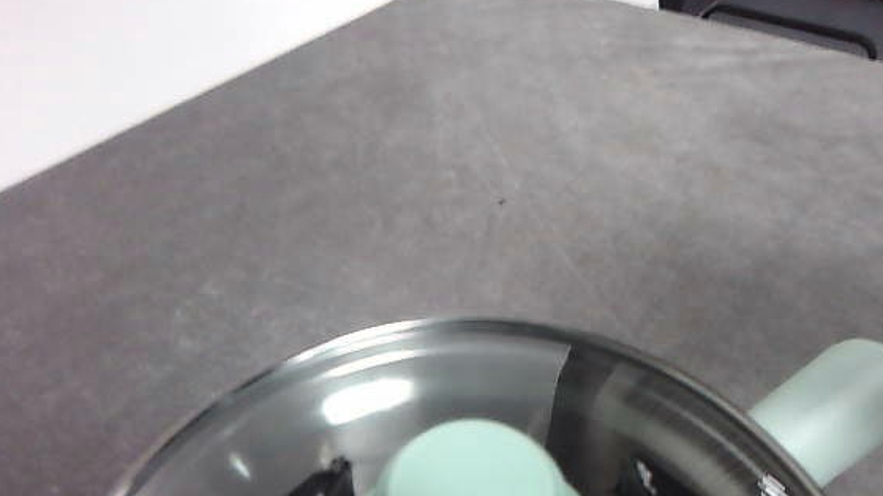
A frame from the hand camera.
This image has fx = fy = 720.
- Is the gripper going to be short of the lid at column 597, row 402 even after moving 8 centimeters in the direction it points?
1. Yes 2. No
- 2.
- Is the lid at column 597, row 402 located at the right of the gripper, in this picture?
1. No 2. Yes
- 2.
